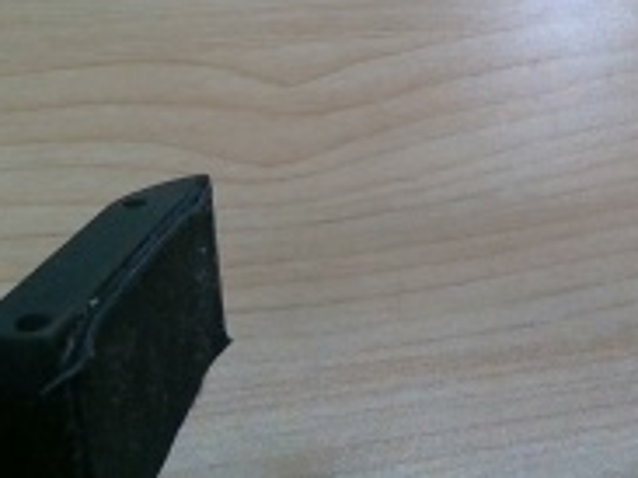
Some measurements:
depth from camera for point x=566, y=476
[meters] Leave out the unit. 0.120
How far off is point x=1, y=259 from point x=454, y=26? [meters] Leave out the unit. 0.117
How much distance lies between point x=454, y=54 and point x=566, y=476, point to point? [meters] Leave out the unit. 0.107
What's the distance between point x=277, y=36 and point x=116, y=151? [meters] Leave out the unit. 0.051
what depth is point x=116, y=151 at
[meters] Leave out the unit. 0.176
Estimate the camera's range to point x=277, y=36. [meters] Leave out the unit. 0.196
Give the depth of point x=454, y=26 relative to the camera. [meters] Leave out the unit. 0.191
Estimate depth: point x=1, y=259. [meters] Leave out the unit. 0.160
